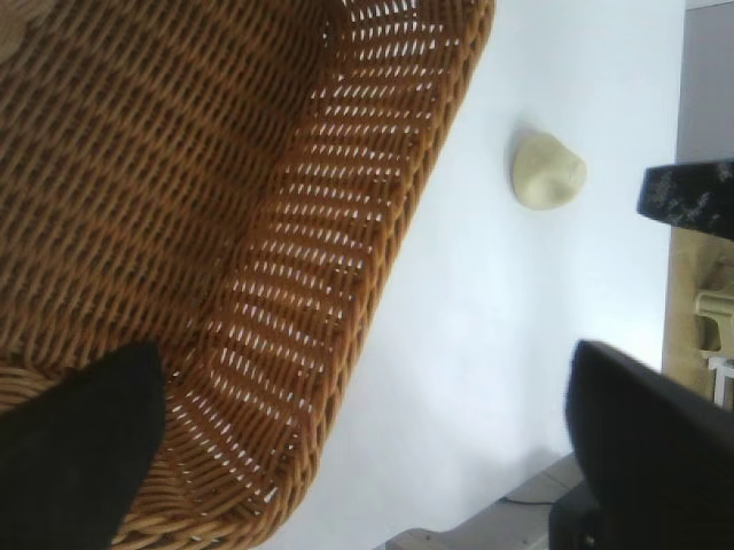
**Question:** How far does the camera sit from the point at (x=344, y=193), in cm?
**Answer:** About 27.0 centimetres from the camera.

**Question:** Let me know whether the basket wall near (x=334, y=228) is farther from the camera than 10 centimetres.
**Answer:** Yes.

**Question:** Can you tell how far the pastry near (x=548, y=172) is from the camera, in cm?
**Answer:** The camera is 43.4 centimetres from the pastry near (x=548, y=172).

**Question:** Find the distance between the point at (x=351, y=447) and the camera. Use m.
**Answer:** I'd say 0.384 metres.

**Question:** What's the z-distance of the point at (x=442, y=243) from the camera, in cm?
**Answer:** Close to 41.1 centimetres.

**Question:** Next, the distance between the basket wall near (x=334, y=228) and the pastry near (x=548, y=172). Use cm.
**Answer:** Best guess: 22.8 centimetres.

